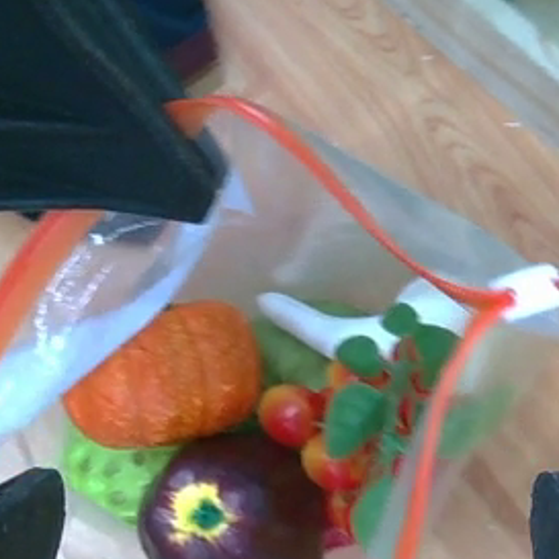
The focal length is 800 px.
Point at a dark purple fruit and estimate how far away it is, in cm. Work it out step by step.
Position in the image: (232, 517)
Opposite edges: (138, 524), (324, 524)
Size in the image = 324 - 138 = 186 px
True size ≈ 6.9 cm
Distance from the camera = focal length × true size / size in the image = 800 × 6.9 / 186 = 29.7 cm
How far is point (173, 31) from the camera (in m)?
0.433
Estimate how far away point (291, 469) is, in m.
0.299
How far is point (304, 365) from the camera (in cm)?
31.7
